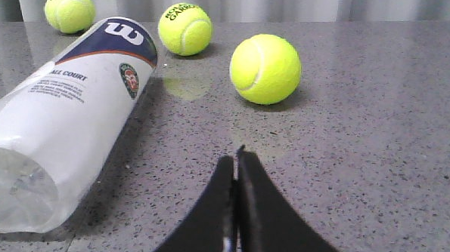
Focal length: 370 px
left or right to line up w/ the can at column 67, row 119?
Left
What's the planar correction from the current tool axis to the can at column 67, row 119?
Left by 9.6 cm, down by 2.4 cm
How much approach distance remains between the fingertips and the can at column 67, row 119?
9.2 cm
